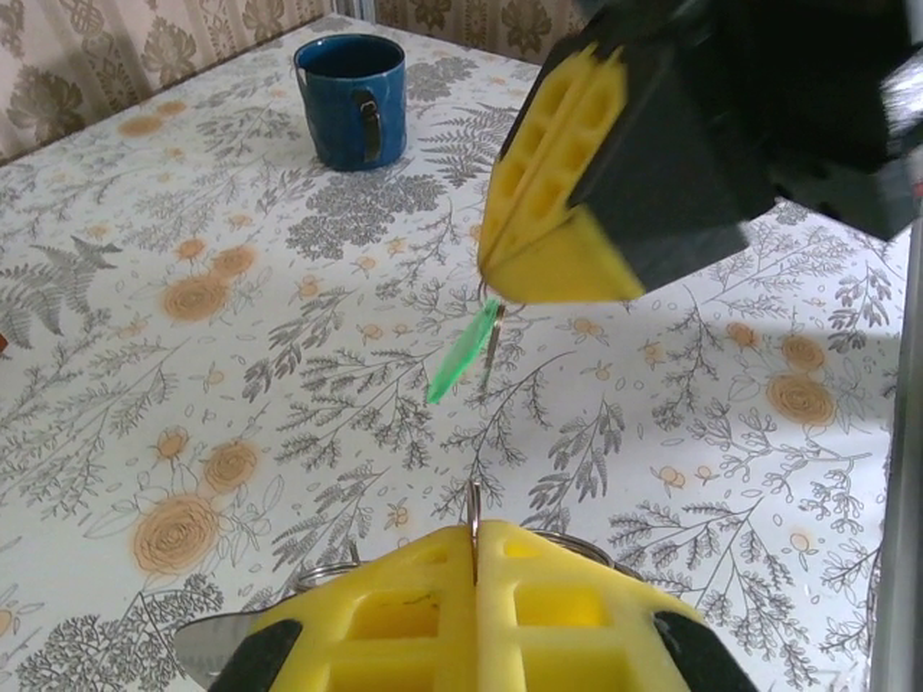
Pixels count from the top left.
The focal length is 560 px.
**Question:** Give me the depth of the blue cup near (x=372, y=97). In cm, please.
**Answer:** The depth is 43.1 cm.

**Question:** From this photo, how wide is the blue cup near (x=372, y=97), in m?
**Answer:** Just about 0.081 m.

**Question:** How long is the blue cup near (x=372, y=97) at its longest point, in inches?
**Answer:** I'd put the blue cup near (x=372, y=97) at 4.5 in.

